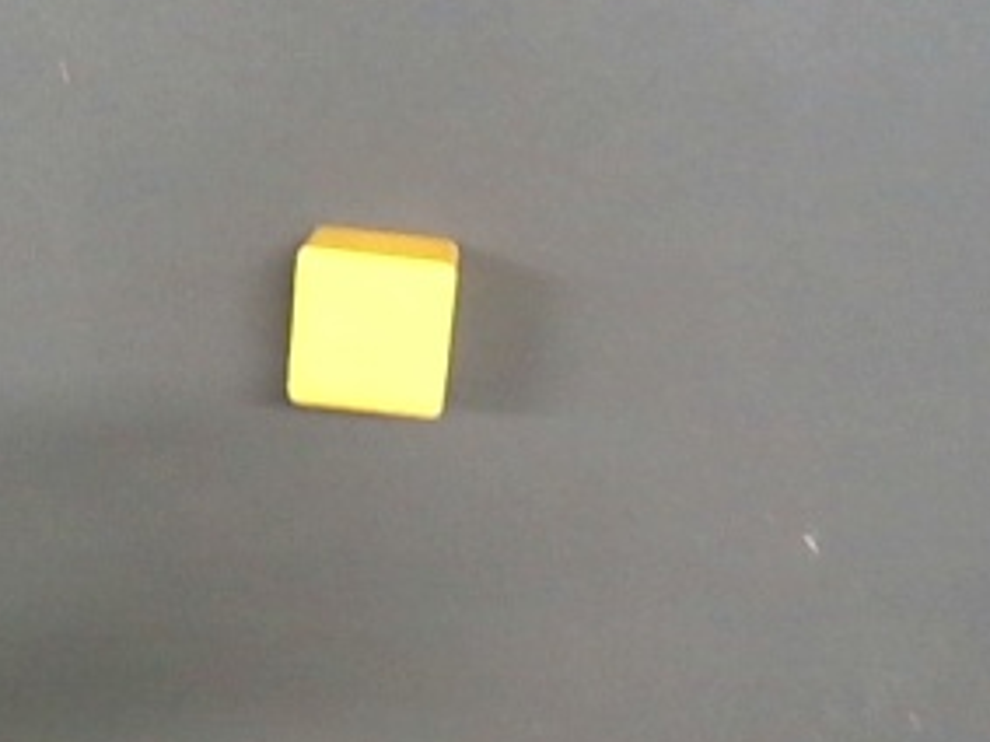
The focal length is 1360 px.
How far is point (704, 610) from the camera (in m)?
0.508
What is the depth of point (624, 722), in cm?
52.2
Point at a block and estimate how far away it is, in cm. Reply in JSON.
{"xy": [376, 295], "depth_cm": 42.8}
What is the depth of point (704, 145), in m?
0.461
